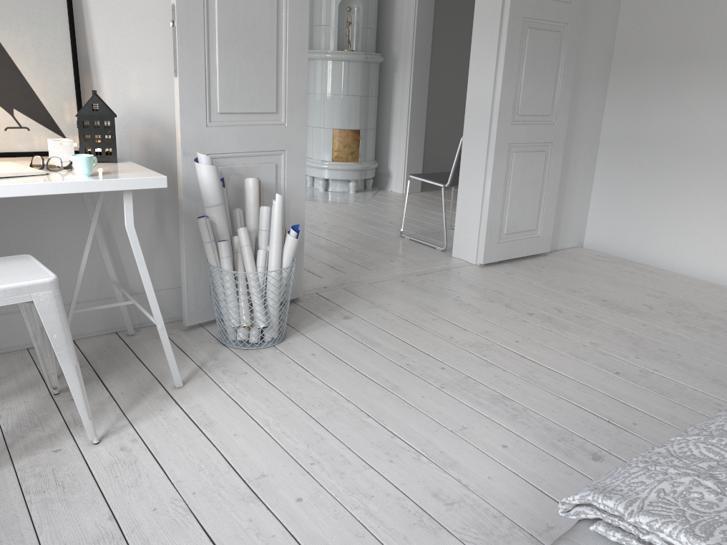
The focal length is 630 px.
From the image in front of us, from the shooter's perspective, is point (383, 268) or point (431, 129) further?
point (431, 129)

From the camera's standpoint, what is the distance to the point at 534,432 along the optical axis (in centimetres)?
213

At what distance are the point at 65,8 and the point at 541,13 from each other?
262cm

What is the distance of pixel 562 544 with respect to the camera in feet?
2.83

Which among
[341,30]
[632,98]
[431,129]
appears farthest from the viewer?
[431,129]

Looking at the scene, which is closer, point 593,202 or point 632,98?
point 632,98

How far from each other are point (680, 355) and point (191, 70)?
2.41 meters

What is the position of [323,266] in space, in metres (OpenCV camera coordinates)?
(-0.24, -0.04, 3.87)

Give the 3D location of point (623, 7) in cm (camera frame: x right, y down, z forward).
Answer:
(173, -176, 421)

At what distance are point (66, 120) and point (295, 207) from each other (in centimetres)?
109

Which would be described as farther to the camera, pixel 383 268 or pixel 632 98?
pixel 632 98

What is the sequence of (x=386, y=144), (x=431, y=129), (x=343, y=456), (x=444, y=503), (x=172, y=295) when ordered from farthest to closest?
1. (x=431, y=129)
2. (x=386, y=144)
3. (x=172, y=295)
4. (x=343, y=456)
5. (x=444, y=503)

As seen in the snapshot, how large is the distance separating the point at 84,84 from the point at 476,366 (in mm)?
1908

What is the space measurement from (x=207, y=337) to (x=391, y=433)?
3.45 ft

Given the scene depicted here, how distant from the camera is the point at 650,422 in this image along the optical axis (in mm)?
2239

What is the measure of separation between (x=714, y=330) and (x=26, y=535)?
3.02 metres

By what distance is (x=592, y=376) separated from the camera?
2570 mm

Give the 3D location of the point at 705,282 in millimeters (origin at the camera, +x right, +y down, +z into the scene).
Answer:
(2110, 64, 3921)

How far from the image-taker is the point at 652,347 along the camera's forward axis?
9.45ft

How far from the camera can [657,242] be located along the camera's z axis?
4.24 metres

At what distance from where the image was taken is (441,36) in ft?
23.8

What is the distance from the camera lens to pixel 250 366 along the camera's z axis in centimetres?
250

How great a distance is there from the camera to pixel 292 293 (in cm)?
320
